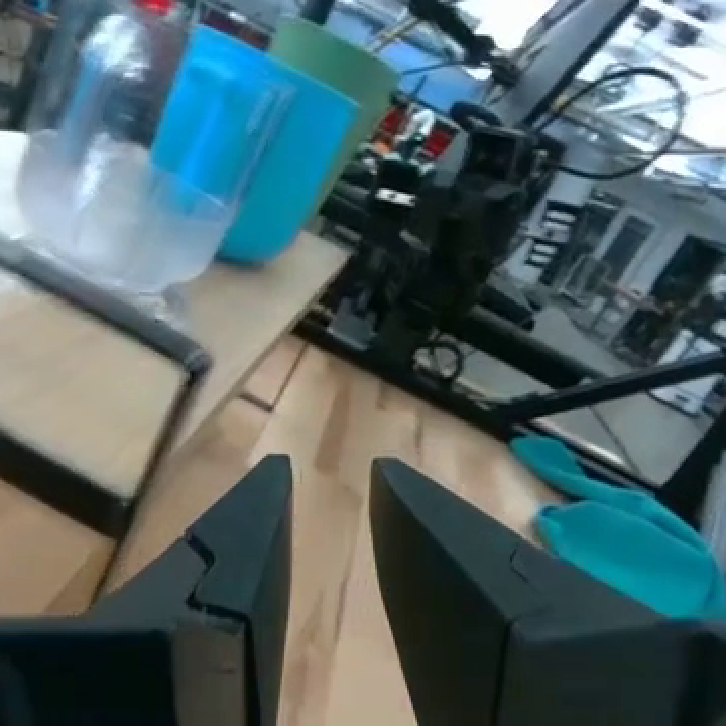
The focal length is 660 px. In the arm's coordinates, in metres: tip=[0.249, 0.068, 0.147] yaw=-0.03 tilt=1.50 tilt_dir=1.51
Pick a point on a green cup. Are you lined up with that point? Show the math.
Green cup: at (323, 57)
Spot straight below the gripper: below the image
Gap right in the image: about -0.014 m
Gap up in the image: about 0.329 m
Image right, in the arm's axes = (cos(yaw), sin(yaw)) = (cos(-0.03), sin(-0.03)) = (1.000, -0.030)
Image up, in the arm's axes = (-sin(yaw), cos(yaw)) = (0.030, 1.000)
Move = gap right * image right + gap up * image up = -0.014 * (1.000, -0.030) + 0.329 * (0.030, 1.000) = (-0.004, 0.329) m
Target = tip + move = (0.249, 0.068) + (-0.004, 0.329) = (0.245, 0.397) m
Distance to move = sqrt((-0.004)^2 + 0.329^2) = 0.329 m
Lined up (within 0.02 m)? 0.329 >= 0.02, so no
